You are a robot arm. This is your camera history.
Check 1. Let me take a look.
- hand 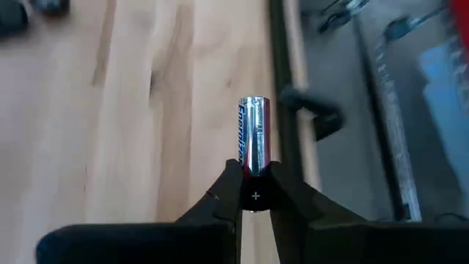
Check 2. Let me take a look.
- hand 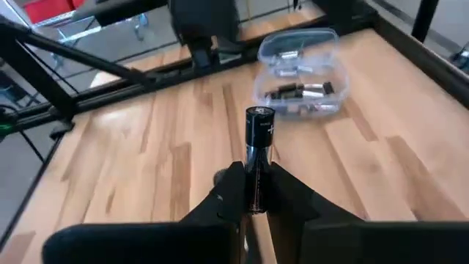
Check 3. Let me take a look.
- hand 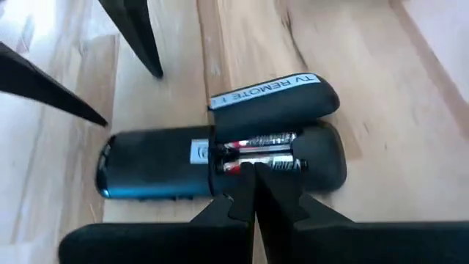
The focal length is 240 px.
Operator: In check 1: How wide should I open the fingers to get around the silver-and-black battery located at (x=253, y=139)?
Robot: 1.3 cm
